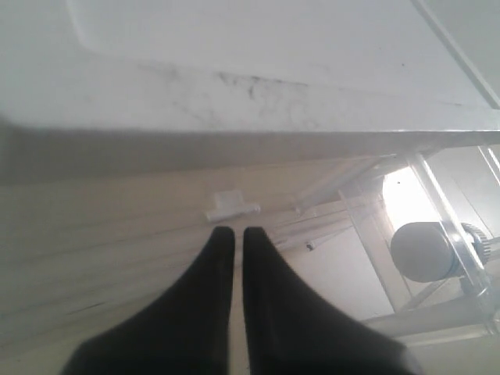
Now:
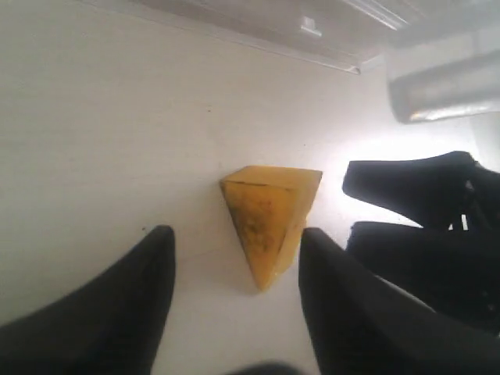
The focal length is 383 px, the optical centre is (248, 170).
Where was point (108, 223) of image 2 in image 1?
out of view
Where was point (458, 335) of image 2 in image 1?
on the gripper
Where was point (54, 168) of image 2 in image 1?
out of view
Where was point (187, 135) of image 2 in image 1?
out of view
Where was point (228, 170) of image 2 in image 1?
out of view
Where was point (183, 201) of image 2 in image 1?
out of view
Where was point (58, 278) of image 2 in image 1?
out of view
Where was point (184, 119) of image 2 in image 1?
out of view
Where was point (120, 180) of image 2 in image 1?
out of view
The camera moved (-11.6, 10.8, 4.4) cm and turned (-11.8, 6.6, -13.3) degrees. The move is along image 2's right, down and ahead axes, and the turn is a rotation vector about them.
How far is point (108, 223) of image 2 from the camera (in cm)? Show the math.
In image 1: out of view, so can't triangulate
Depth ≈ 17.7 cm
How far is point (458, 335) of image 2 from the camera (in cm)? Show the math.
In image 1: it moves with the camera, so can't triangulate
Depth ≈ 6.3 cm
